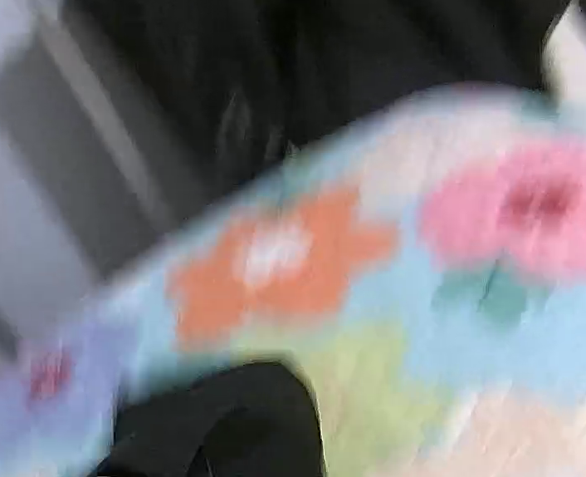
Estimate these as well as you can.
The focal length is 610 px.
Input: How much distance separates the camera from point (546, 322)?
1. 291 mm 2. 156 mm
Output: 1
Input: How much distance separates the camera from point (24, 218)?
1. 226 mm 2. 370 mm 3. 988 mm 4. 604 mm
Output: 3
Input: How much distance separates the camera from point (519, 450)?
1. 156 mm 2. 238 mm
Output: 2
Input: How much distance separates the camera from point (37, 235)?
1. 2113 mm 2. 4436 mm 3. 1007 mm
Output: 3
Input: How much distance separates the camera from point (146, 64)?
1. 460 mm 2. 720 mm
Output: 2
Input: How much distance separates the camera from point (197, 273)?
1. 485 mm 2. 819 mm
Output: 1
